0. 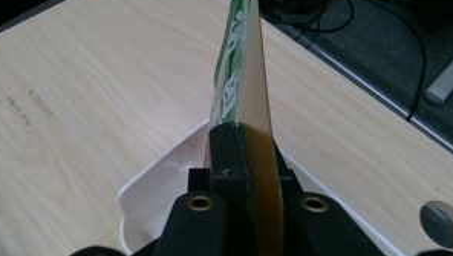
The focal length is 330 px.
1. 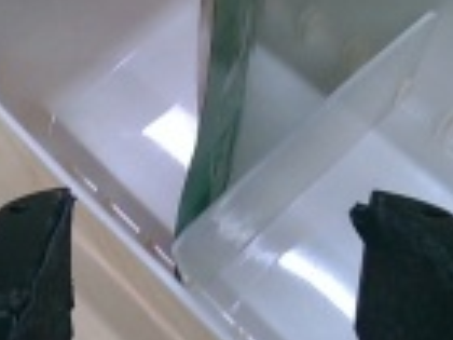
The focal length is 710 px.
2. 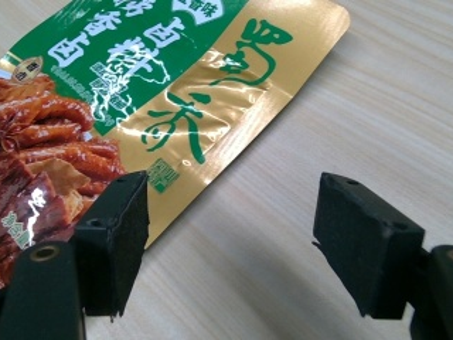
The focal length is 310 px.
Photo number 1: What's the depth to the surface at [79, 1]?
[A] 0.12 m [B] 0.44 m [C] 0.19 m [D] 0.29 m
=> D
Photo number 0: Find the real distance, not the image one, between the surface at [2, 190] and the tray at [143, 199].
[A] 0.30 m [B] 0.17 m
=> B
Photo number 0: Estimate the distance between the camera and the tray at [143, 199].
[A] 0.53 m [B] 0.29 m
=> B
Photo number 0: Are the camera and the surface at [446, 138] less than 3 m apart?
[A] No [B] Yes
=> B
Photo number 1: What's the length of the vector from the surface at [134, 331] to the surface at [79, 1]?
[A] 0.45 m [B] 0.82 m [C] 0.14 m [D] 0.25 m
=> C
